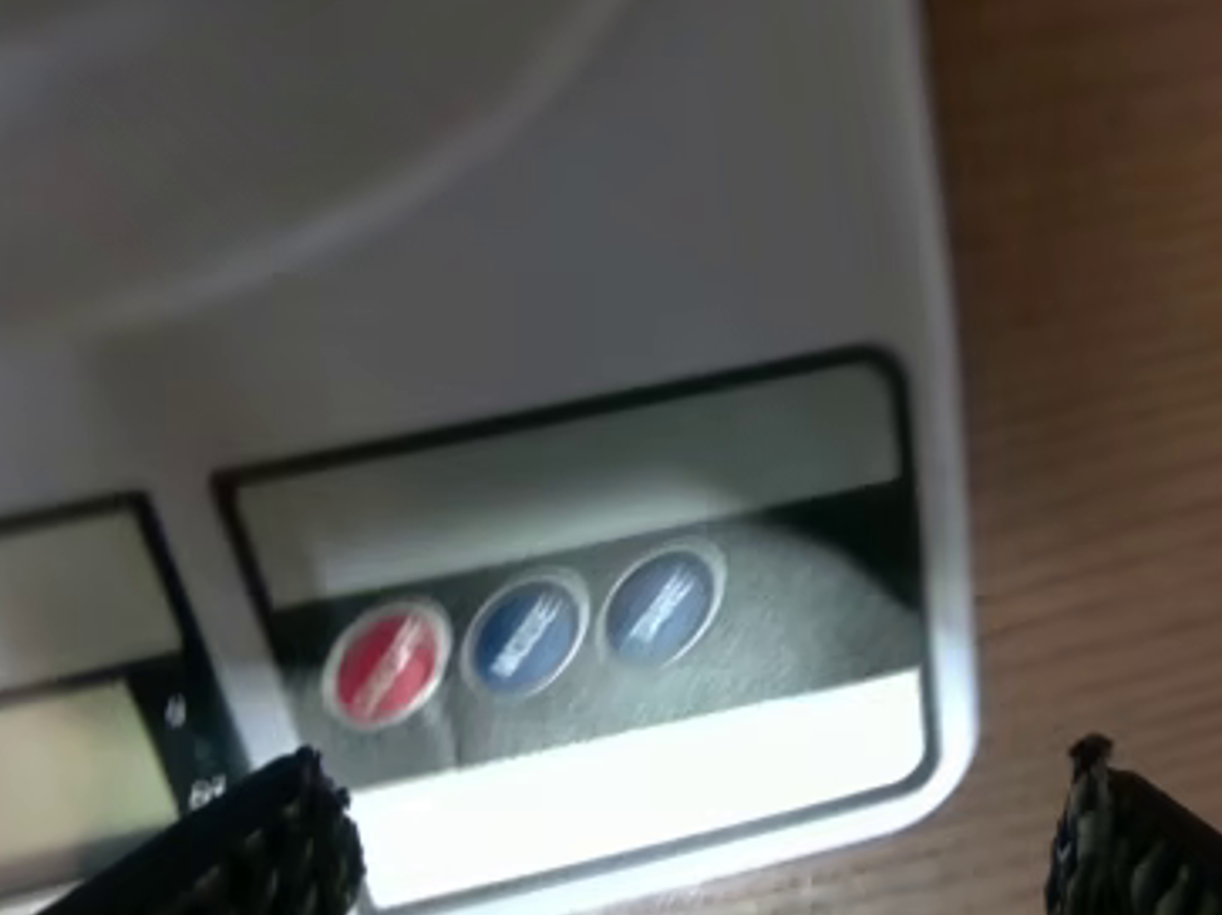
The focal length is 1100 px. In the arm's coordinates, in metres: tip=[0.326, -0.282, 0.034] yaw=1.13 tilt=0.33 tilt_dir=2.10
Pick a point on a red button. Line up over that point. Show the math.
Red button: pixel (385, 667)
Going straight down, the gripper lands at: (659, 718)
Gap right in the image: about -0.028 m
Gap up in the image: about 0.008 m
Image right, in the arm's axes = (cos(yaw), sin(yaw)) = (cos(1.13), sin(1.13)) = (0.427, 0.904)
Image up, in the arm's axes = (-sin(yaw), cos(yaw)) = (-0.904, 0.427)
Move = gap right * image right + gap up * image up = -0.028 * (0.427, 0.904) + 0.008 * (-0.904, 0.427) = (-0.019, -0.022) m
Goal = tip + move = (0.326, -0.282) + (-0.019, -0.022) = (0.307, -0.304) m
Length of the move = sqrt((-0.019)^2 + (-0.022)^2) = 0.029 m
Lined up to begin with (within 0.02 m)? 0.029 >= 0.02, so no
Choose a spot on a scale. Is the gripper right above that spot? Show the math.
Scale: pixel (294, 364)
Going straight down, the gripper lands at: (659, 718)
Gap right in the image: about -0.034 m
Gap up in the image: about 0.040 m
Image right, in the arm's axes = (cos(yaw), sin(yaw)) = (cos(1.13), sin(1.13)) = (0.427, 0.904)
Image up, in the arm's axes = (-sin(yaw), cos(yaw)) = (-0.904, 0.427)
Move = gap right * image right + gap up * image up = -0.034 * (0.427, 0.904) + 0.040 * (-0.904, 0.427) = (-0.051, -0.014) m
Goal = tip + move = (0.326, -0.282) + (-0.051, -0.014) = (0.275, -0.296) m
Length of the move = sqrt((-0.051)^2 + (-0.014)^2) = 0.053 m
Lined up (within 0.02 m)? 0.053 >= 0.02, so no
